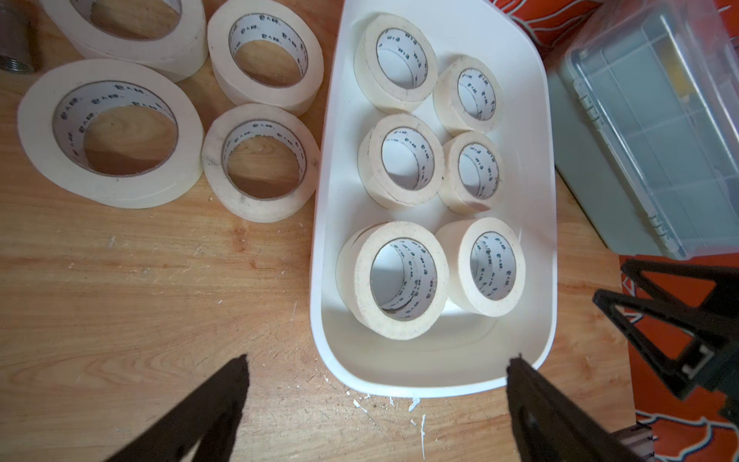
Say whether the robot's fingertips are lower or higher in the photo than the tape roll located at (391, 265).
In the photo, the robot's fingertips appear lower than the tape roll located at (391, 265).
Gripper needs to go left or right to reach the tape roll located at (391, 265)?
The answer is right.
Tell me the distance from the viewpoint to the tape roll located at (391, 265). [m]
Close to 0.345 m.
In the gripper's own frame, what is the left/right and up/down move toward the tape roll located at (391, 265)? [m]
The gripper should go 0.024 m right and 0.114 m down.
